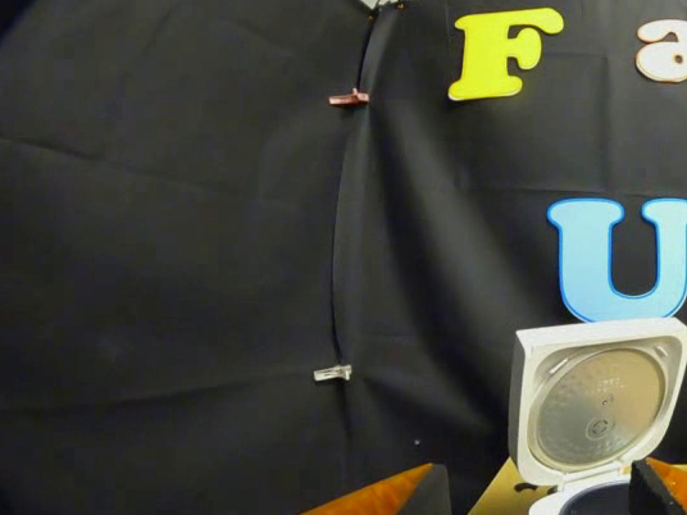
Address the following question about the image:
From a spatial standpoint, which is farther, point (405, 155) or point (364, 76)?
point (364, 76)

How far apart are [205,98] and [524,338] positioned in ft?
2.36

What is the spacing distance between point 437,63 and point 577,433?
3.204 ft

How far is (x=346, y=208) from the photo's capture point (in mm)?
989

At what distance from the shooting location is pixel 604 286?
680 millimetres

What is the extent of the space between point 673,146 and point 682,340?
1.793 feet

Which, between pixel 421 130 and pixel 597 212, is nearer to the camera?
pixel 597 212

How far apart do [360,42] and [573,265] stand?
90.6cm

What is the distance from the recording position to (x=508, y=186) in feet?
2.66

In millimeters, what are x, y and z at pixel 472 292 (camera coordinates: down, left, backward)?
(85, -271, -834)

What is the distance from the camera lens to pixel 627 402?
371 millimetres

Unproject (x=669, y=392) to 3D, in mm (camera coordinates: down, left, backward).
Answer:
(197, -387, -361)

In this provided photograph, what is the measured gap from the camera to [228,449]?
0.69 m

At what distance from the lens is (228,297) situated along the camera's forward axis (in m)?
0.75

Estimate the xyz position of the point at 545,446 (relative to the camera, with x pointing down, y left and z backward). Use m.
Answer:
(0.252, -0.213, -0.384)

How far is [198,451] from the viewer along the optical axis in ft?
2.10

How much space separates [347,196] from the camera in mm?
993

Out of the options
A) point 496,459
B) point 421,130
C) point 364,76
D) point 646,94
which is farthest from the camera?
point 364,76

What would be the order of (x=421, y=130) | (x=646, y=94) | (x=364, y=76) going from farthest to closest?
(x=364, y=76), (x=421, y=130), (x=646, y=94)

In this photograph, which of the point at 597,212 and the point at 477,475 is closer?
the point at 597,212

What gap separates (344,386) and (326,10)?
1073 millimetres

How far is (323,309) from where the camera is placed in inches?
36.79

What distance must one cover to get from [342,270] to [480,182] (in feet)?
1.27
